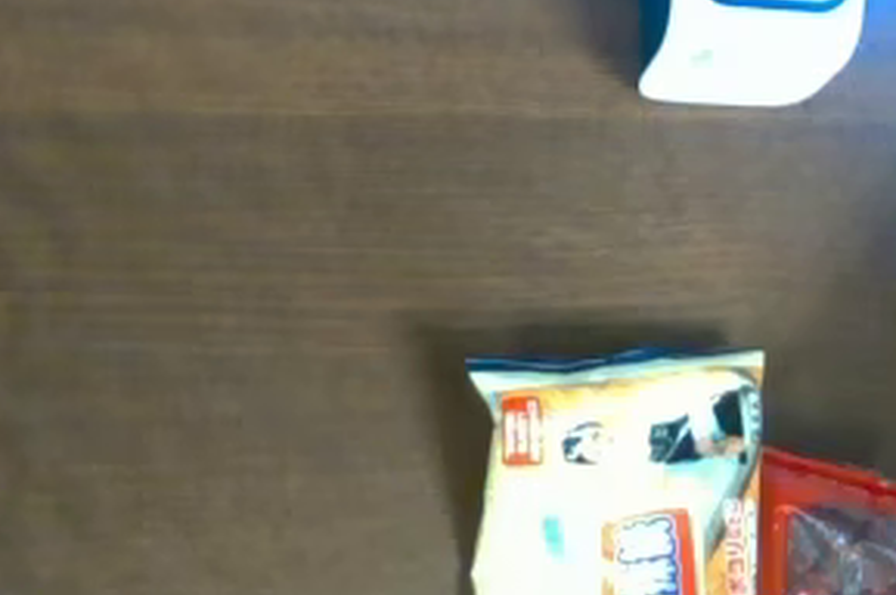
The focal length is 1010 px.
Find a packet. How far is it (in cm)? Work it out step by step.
Position in the image: (618, 546)
Edge pixels: (476, 591), (755, 580)
Size in pixels = sqrt((755 - 476)^2 + (591 - 580)^2) = 279 px
Real size: about 11.6 cm
Depth = focal length * real size / size in pixels = 1010 * 11.6 / 279 = 42.0 cm
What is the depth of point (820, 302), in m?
0.484
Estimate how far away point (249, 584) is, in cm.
41.2
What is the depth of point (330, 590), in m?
0.418
